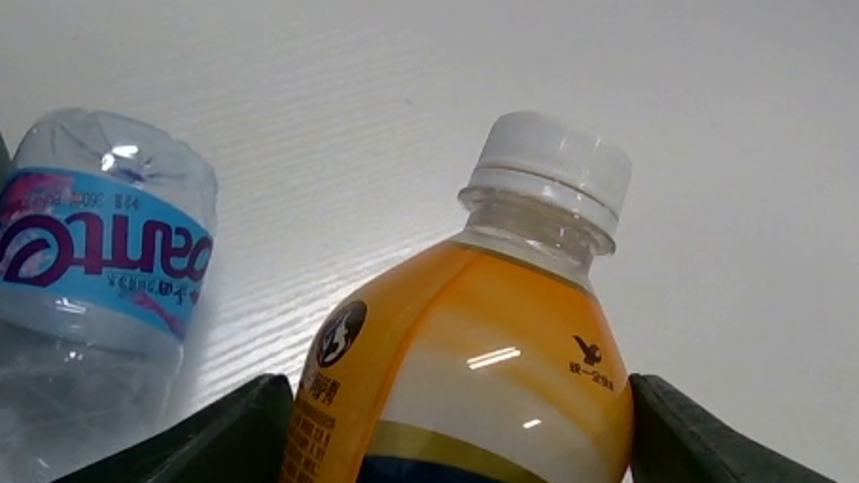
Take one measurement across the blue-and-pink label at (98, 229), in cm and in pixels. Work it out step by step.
True size ≈ 3.6 cm
Edge pixels: (80, 301), (111, 180)
Size in pixels = sqrt((111 - 80)^2 + (301 - 180)^2) = 125 px
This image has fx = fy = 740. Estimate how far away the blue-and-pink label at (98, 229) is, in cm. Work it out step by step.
Depth = focal length * true size / size in pixels = 740 * 3.6 / 125 = 21.3 cm
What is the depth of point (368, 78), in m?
0.340
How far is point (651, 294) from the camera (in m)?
0.340
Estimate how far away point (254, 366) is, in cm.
27.4
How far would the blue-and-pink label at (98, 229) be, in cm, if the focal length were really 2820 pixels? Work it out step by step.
Depth = focal length * true size / size in pixels = 2820 * 3.6 / 125 = 81.2 cm
